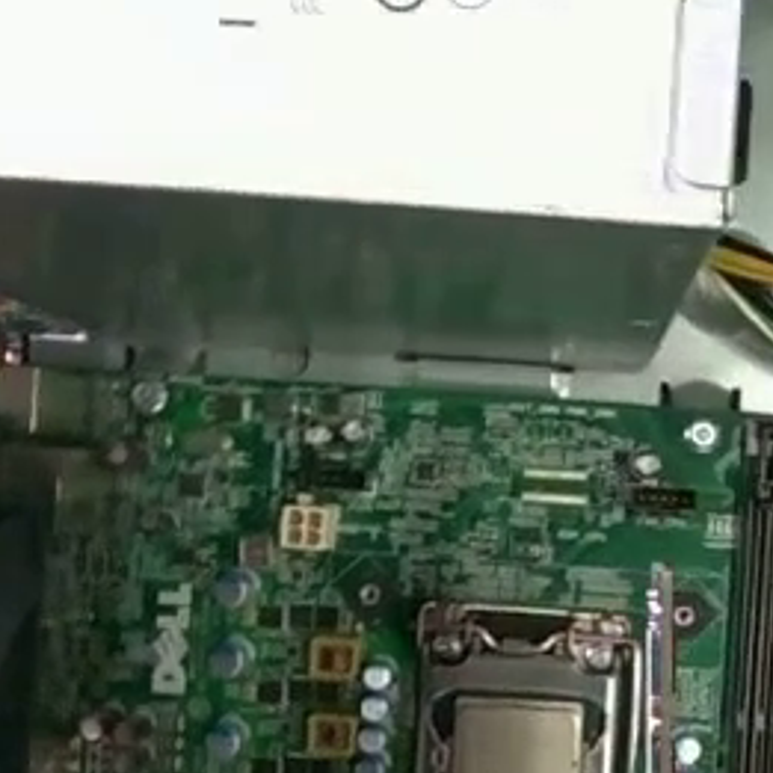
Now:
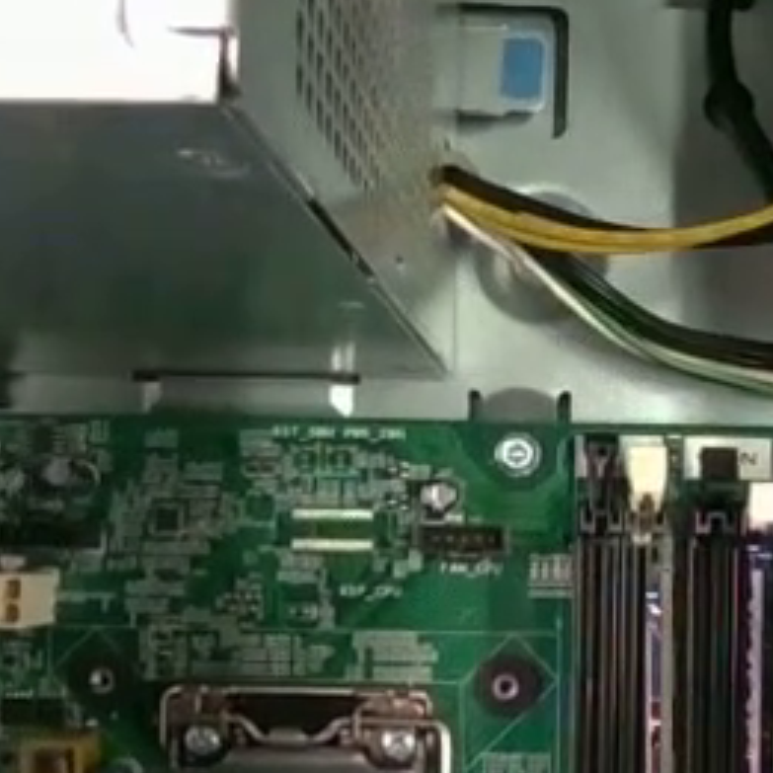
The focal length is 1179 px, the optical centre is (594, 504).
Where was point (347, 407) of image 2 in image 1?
[564, 390]
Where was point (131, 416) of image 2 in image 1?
[398, 388]
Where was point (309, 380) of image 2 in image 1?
[535, 368]
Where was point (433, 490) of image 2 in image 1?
[644, 459]
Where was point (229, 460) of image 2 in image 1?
[476, 427]
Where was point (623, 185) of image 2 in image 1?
out of view
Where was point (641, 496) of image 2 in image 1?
out of view
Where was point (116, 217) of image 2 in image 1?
[563, 268]
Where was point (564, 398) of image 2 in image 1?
[735, 392]
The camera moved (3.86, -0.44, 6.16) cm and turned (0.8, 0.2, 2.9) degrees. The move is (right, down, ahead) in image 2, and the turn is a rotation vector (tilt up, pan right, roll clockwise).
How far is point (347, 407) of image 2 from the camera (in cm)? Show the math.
In image 1: (564, 390)
Lens distortion: small
Without the rotation = (564, 390) rotated by (-0.8, -0.2, -2.9) degrees = (555, 408)
Parallax in x = 555 − 347 = 208 px
Pixels from centre = 555 − 594 = -39 px
Depth = (focal length × move right − pixels from centre × move ahead) / parallax = (1179 × 3.86 − (-39) × 6.16) / 208 = (4550.94 − (-240.24)) / 208 = 4791.18 / 208 = 23.0 cm
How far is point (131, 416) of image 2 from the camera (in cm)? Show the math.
In image 1: (398, 388)
Lens distortion: small
Without the rotation = (398, 388) rotated by (-0.8, -0.2, -2.9) degrees = (389, 415)
Parallax in x = 389 − 131 = 258 px
Pixels from centre = 389 − 594 = -205 px
Depth = (focal length × move right − pixels from centre × move ahead) / parallax = (1179 × 3.86 − (-205) × 6.16) / 258 = (4550.94 − (-1262.8)) / 258 = 5813.74 / 258 = 22.5 cm
